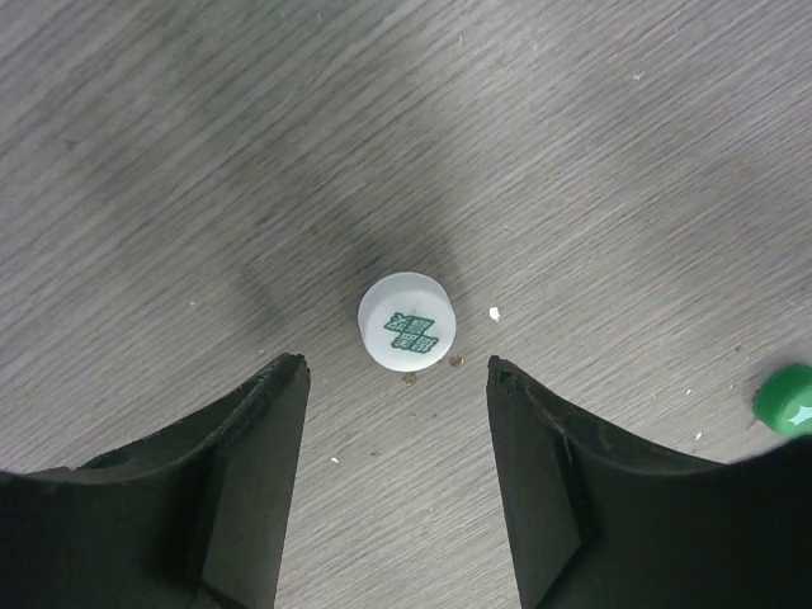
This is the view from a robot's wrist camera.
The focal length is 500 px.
Query: The green bottle doesn't move. Which way, right or left, does the white cap at pixel (407,320) need to travel in the image to reach it?
Result: right
Query: Is the white cap at pixel (407,320) too wide for a 2 inches grip? Return a boolean.
Result: False
